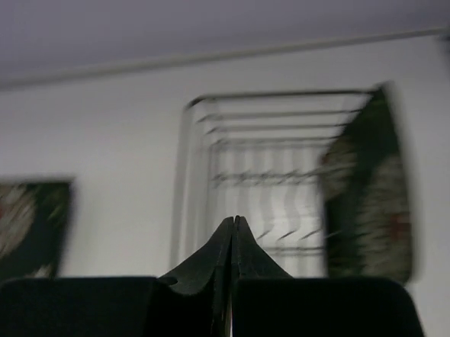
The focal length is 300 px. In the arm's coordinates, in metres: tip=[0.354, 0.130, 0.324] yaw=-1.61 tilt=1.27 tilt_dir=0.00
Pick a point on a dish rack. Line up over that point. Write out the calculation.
Dish rack: pixel (252, 148)
Spot straight below the gripper: (266, 280)
Error right in the picture: about -0.018 m
Error up in the picture: about 0.204 m
Picture right, in the arm's axes = (cos(yaw), sin(yaw)) = (cos(-1.61), sin(-1.61)) = (-0.039, -0.999)
Picture up, in the arm's axes = (-sin(yaw), cos(yaw)) = (0.999, -0.039)
Move = error right * picture right + error up * picture up = -0.018 * (-0.039, -0.999) + 0.204 * (0.999, -0.039) = (0.204, 0.010) m
New position = tip + move = (0.354, 0.130) + (0.204, 0.010) = (0.558, 0.140) m
Distance to move = sqrt(0.204^2 + 0.010^2) = 0.204 m
Lined up before moving (within 0.02 m)? 0.204 >= 0.02, so no
